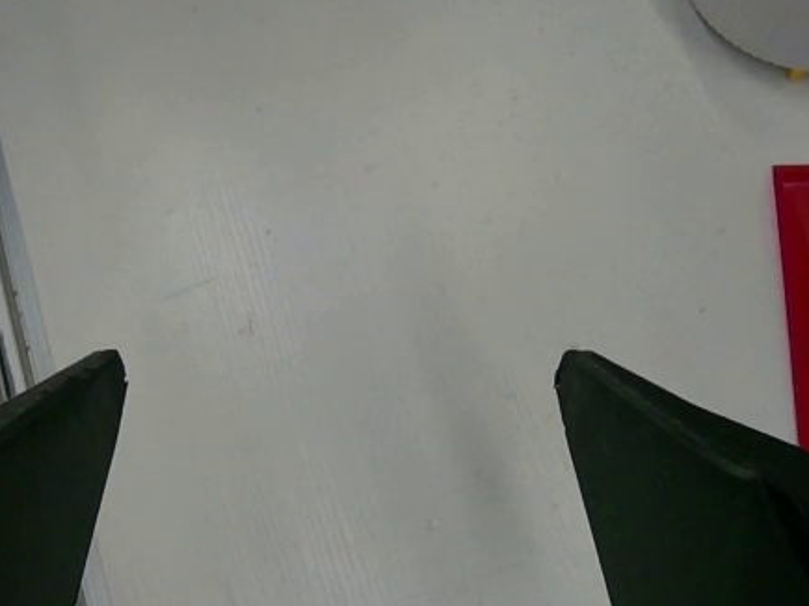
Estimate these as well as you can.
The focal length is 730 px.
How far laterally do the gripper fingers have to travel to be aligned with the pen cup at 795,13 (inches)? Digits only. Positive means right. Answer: 7.9
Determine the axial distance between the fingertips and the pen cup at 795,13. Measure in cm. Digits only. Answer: 20.7
